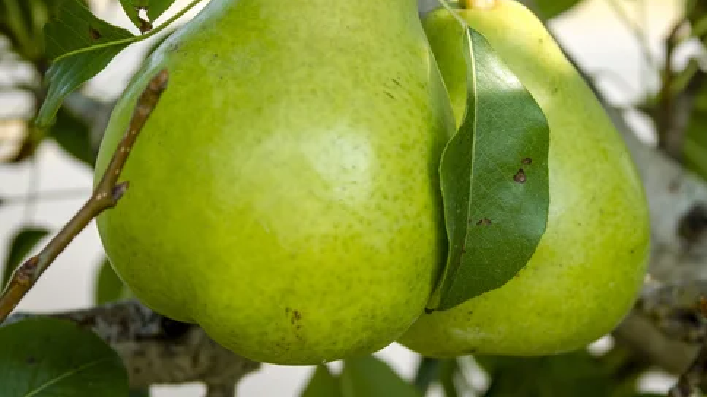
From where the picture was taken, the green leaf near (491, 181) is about 34.0 cm away.
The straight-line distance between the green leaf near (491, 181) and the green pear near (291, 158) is 4.5 cm.
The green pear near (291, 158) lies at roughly 32.0 cm from the camera.
